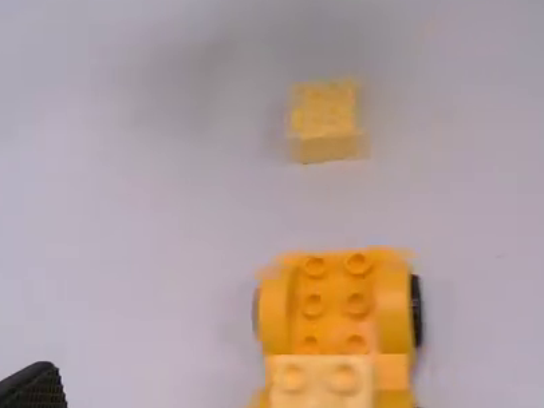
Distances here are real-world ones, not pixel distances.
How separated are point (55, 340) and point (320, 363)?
5.61 inches

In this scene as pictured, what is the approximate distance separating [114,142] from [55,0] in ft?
0.64

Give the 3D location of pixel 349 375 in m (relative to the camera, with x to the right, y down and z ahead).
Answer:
(0.024, 0.052, 0.159)

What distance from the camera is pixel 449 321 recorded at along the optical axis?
0.647 feet

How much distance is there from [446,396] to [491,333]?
0.095 ft

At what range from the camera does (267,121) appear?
0.29 m

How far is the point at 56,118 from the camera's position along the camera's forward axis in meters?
0.34

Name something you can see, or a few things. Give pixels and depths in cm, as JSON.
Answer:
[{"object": "loose block", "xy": [327, 122], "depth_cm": 24.6}]

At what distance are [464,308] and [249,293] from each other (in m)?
0.09

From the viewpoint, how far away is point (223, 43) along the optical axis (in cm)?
33.8

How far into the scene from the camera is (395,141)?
0.830 feet

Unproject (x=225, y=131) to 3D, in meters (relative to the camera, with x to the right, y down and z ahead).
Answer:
(-0.025, -0.040, 0.292)

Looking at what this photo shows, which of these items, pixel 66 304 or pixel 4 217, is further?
pixel 4 217

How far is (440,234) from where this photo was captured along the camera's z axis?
218 millimetres

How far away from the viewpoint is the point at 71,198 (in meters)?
0.30

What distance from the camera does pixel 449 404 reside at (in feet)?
0.59

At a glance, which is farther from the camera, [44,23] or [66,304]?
[44,23]

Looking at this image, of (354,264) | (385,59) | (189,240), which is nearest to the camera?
(354,264)
